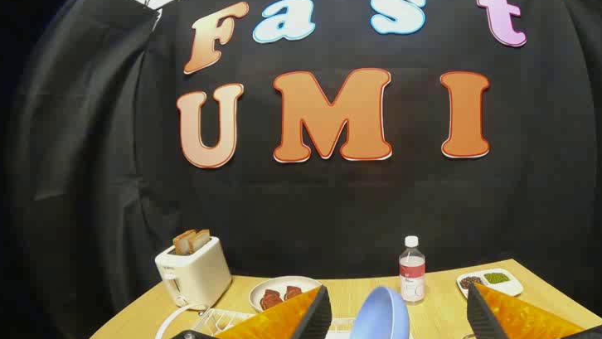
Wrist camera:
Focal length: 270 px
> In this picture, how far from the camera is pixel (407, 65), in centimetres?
70.4
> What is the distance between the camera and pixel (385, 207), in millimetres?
751
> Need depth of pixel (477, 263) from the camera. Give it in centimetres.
68.2
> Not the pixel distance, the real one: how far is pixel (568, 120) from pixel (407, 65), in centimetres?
58.1
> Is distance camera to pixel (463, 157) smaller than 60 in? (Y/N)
Y
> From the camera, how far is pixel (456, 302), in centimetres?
47.6
